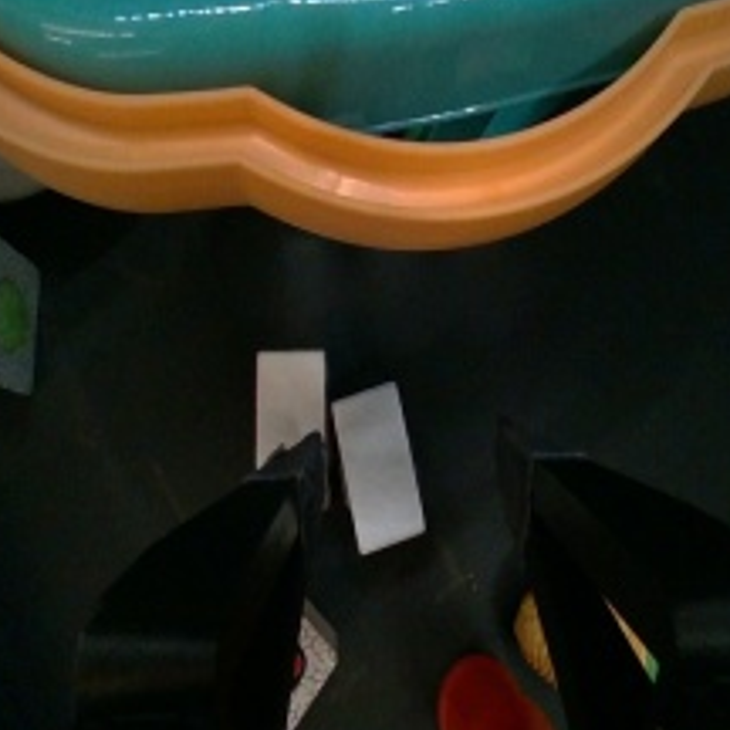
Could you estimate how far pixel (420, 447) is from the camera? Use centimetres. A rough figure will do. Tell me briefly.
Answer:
Roughly 18 centimeters.
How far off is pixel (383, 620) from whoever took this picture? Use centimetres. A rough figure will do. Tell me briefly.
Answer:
Maybe 17 centimeters.
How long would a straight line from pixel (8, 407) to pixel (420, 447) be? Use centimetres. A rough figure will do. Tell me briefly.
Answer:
roughly 14 centimeters
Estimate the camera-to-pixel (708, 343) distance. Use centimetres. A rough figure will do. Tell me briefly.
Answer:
Estimated at 18 centimeters.
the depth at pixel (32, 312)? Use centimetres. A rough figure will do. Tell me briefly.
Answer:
Its depth is about 18 centimeters.
